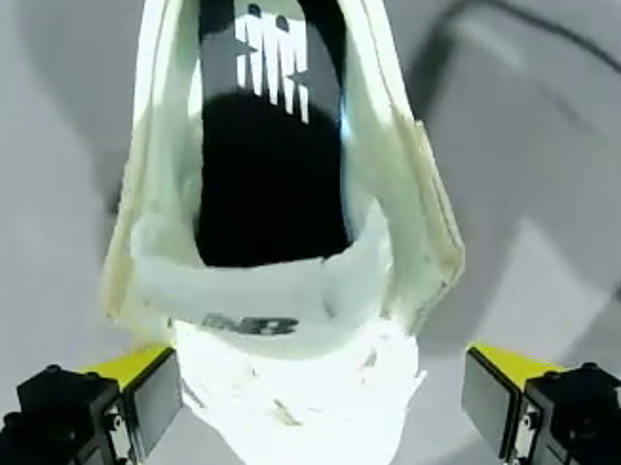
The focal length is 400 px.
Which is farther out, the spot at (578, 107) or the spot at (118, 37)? The spot at (578, 107).
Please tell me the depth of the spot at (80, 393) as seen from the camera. 0.071m.
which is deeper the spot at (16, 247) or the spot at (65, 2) The spot at (16, 247).
